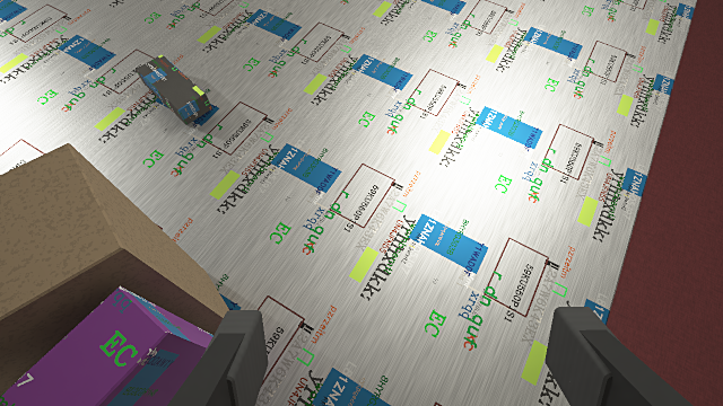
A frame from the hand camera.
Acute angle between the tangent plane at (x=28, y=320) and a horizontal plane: 90 degrees
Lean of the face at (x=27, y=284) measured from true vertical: 90 degrees
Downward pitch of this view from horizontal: 62 degrees
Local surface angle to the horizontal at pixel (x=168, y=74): 0 degrees
